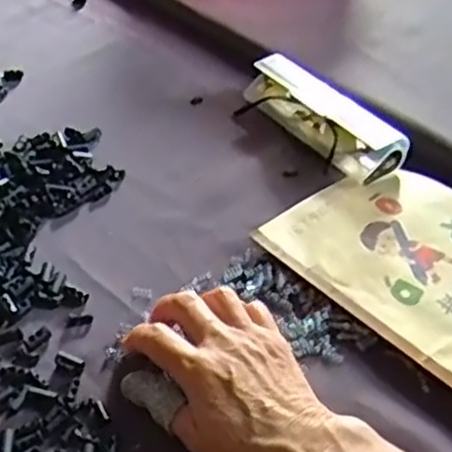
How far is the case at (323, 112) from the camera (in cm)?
57.1
